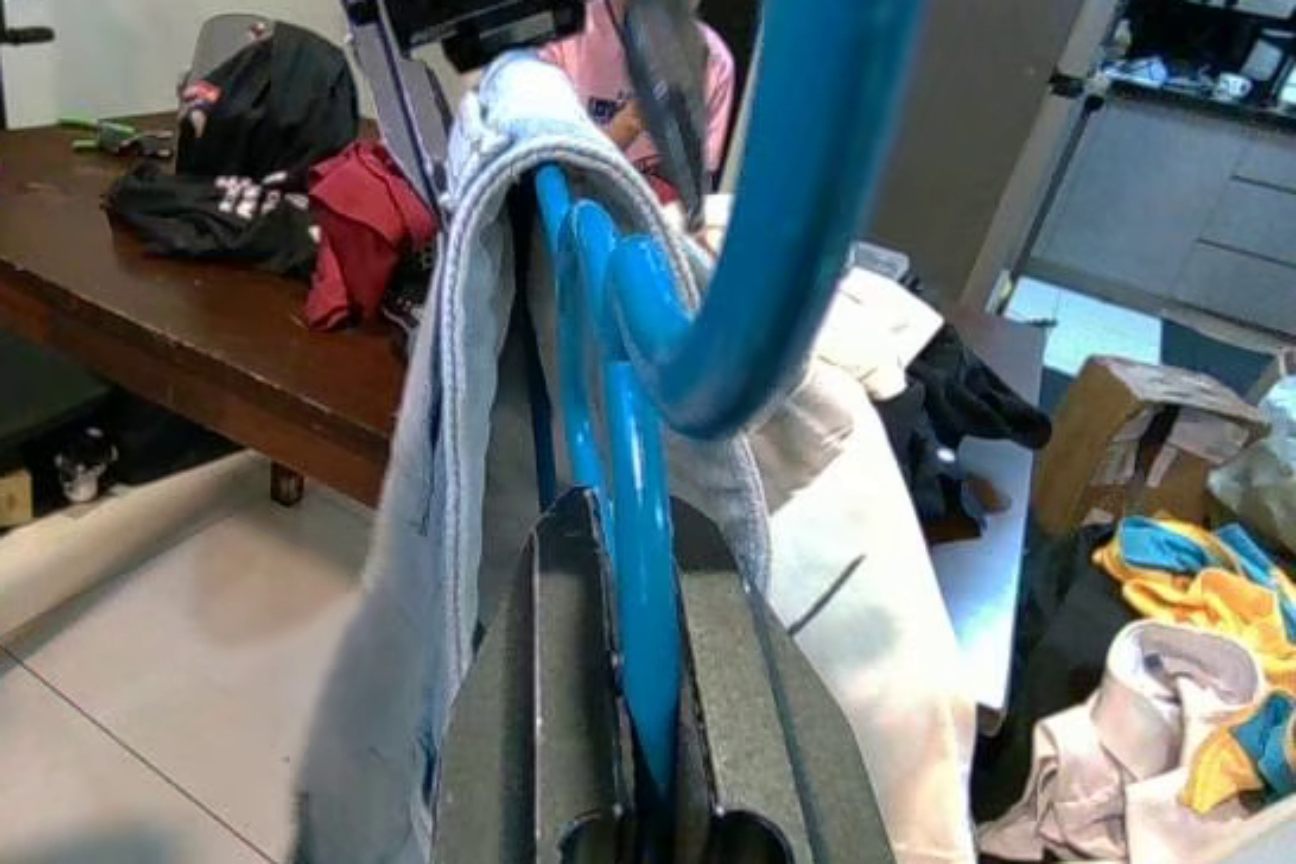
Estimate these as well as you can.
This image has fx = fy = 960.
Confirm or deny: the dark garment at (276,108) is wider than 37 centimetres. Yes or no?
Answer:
no
